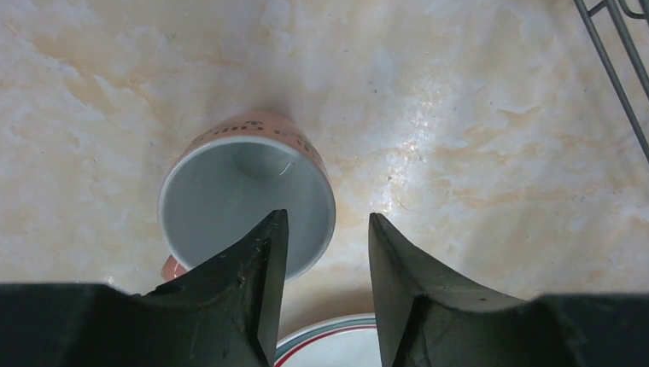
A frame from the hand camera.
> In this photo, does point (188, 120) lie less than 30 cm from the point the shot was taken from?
Yes
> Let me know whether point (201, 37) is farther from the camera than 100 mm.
Yes
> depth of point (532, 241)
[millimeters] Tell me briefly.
The camera sees point (532, 241) at a depth of 270 mm.
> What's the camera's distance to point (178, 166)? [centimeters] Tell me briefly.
The distance between the lens and point (178, 166) is 13.1 cm.
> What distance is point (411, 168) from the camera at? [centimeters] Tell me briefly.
The camera is separated from point (411, 168) by 23.8 cm.
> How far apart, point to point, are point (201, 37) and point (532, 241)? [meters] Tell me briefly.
Measured in 3D, the distance from point (201, 37) to point (532, 241) is 0.261 m.
